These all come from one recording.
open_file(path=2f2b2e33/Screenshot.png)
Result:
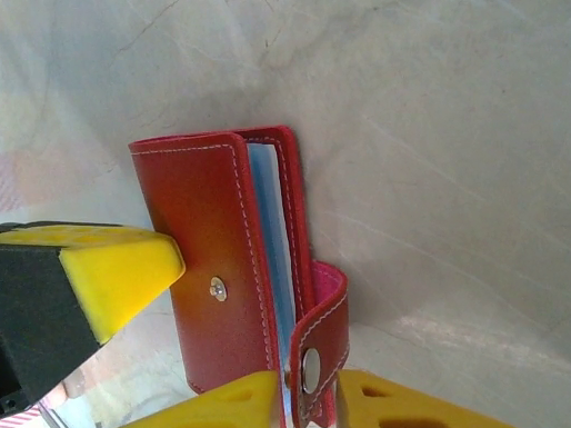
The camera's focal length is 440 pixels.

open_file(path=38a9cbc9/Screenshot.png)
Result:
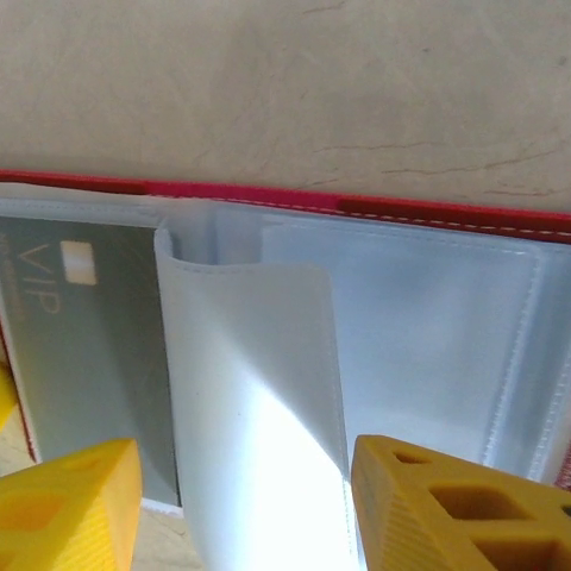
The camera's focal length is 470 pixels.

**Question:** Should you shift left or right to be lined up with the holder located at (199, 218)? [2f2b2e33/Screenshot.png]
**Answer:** Left

